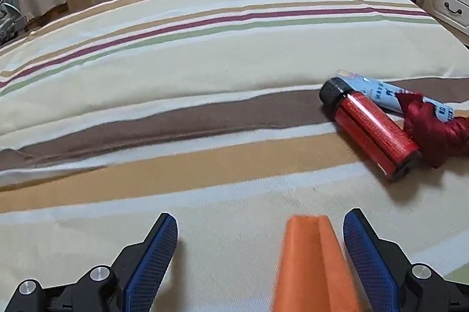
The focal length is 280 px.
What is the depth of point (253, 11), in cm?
25.6
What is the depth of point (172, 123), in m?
0.165
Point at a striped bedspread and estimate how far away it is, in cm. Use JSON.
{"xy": [177, 101], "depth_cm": 17.6}
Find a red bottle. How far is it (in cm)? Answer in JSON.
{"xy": [377, 135], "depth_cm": 13.4}
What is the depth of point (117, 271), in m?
0.076
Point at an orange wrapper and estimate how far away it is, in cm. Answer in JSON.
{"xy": [317, 304], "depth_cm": 9.2}
